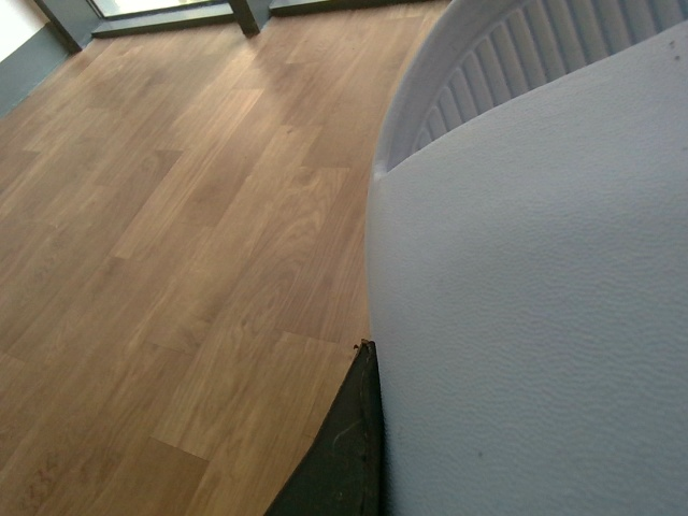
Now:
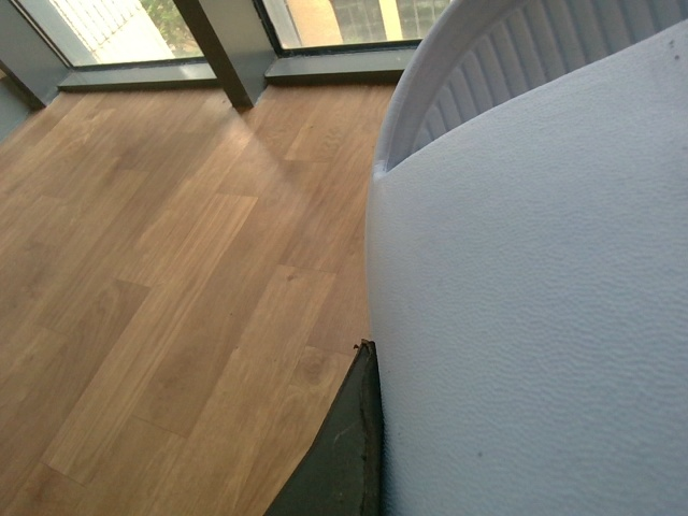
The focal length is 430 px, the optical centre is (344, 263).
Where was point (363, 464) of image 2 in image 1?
on the gripper
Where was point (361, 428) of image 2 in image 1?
on the gripper
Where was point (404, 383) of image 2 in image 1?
on the gripper
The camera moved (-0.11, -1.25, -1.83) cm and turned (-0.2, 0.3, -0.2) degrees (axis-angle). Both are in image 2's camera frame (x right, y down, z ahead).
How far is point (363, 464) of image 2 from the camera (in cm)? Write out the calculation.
Same point in image 1: it moves with the camera, so can't triangulate
Estimated depth ~ 6.2 cm
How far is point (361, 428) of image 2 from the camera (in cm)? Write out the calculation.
Same point in image 1: it moves with the camera, so can't triangulate
Estimated depth ~ 6.8 cm
